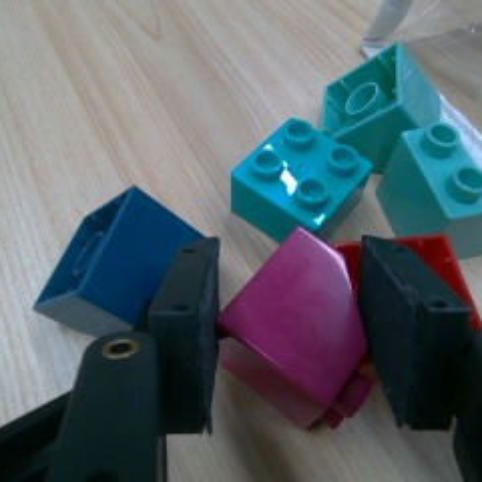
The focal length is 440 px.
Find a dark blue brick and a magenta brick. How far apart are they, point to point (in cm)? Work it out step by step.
Dark blue brick: pixel (115, 258), depth: about 10.2 cm
Magenta brick: pixel (296, 322), depth: about 8.7 cm
Difference in the image plane: about 4.3 cm
Depth difference = 10.2 - 8.7 = 1.5 cm
Distance = sqrt(difference in the image plane^2 + depth difference^2) = sqrt(4.3^2 + 1.5^2) = 4.6 cm
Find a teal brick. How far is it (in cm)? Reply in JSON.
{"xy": [296, 181], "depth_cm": 12.9}
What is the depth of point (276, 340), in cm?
8.5
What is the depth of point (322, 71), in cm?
18.4
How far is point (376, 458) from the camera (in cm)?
10.9
